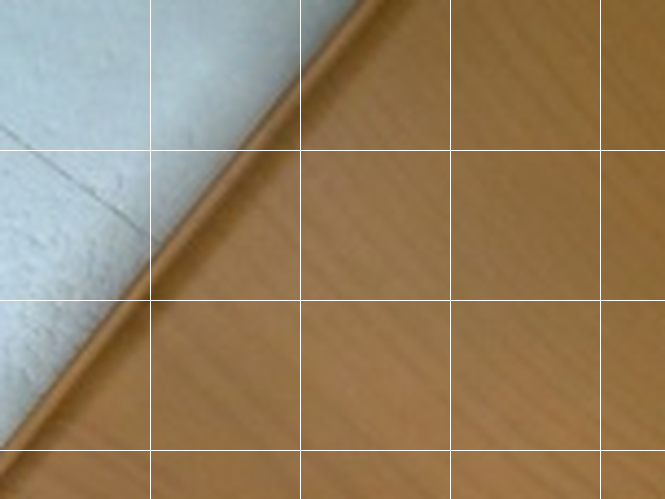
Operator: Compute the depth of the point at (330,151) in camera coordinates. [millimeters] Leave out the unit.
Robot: 176
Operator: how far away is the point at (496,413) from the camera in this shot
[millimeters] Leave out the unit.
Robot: 198
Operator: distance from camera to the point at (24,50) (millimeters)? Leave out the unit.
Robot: 172
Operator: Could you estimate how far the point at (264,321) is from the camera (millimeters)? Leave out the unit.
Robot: 188
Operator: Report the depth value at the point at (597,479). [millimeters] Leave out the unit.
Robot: 205
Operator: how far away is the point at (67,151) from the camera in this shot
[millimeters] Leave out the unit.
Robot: 178
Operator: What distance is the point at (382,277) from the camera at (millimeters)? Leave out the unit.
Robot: 186
